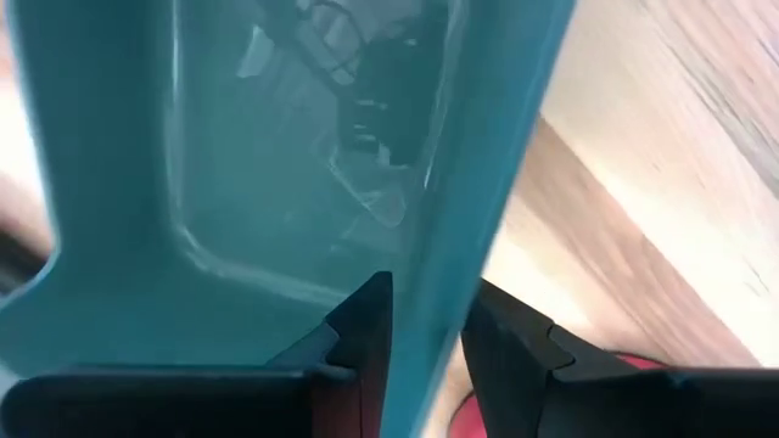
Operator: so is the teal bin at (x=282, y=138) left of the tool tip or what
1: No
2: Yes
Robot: 2
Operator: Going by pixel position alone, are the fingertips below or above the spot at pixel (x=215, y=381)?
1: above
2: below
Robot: 1
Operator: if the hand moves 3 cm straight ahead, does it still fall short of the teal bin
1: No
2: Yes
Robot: 2
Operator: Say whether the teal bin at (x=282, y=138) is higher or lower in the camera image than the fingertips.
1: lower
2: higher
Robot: 2
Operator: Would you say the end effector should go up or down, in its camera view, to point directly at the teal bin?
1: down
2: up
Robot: 2
